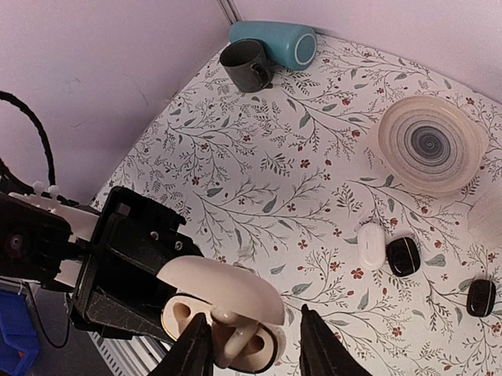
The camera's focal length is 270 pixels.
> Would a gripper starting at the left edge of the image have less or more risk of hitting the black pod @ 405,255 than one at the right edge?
less
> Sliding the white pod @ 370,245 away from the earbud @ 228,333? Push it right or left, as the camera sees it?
right
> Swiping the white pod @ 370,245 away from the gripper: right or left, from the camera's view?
right
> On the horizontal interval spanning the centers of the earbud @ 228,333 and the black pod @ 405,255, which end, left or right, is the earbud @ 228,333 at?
left
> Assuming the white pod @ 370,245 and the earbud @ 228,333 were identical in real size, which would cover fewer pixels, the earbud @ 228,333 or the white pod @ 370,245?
the white pod
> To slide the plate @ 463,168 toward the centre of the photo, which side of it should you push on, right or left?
right
